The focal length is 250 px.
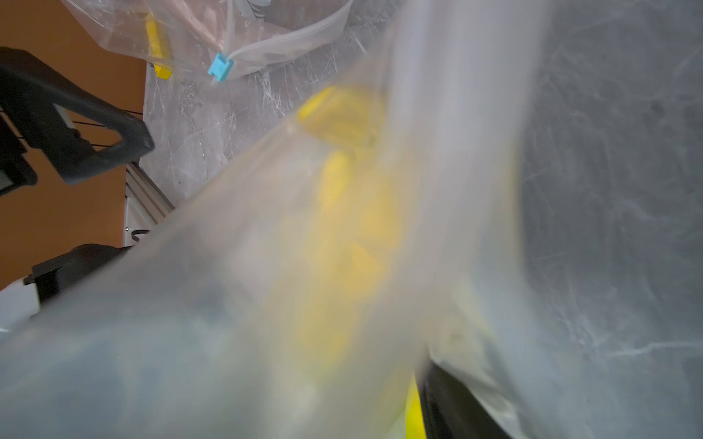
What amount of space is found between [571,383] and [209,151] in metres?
0.413

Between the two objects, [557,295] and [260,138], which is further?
[260,138]

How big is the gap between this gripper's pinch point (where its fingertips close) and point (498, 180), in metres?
0.130

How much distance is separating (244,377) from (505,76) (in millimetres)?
298

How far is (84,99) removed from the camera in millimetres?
136

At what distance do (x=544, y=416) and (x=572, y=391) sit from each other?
23 millimetres

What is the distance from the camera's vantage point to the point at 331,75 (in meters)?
0.216

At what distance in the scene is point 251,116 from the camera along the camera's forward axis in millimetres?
284

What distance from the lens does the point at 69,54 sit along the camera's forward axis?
411 mm

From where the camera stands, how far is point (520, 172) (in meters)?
0.145

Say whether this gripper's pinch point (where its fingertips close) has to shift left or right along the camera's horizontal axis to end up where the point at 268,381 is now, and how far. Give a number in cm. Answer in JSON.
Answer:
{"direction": "left", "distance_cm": 2.6}

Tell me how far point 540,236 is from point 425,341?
9.7cm

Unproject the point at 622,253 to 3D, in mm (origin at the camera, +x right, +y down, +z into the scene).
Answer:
(141, 18, 124)

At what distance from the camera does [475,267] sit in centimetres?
15.9

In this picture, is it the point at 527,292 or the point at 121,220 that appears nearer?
the point at 527,292

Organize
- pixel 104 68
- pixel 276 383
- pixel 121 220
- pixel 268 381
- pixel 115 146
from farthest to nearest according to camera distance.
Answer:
pixel 121 220, pixel 104 68, pixel 276 383, pixel 115 146, pixel 268 381

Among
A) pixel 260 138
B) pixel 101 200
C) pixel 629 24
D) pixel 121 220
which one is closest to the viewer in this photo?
pixel 629 24

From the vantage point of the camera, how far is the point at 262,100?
270mm

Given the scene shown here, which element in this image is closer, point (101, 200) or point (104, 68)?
point (104, 68)

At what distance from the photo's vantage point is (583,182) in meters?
0.130

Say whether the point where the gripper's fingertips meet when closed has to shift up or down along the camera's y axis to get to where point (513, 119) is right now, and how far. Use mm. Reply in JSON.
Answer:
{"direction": "up", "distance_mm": 103}

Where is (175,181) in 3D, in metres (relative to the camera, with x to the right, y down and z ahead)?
(-0.280, -0.051, 0.410)

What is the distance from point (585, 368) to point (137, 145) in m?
0.283

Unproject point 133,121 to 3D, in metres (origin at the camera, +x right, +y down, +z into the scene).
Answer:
(-0.122, -0.050, 0.142)

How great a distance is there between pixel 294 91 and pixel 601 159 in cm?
23.2

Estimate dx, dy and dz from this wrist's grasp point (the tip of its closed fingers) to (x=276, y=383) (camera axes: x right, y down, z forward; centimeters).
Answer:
(-6.3, 9.7, 13.5)

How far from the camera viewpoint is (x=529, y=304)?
0.485 ft
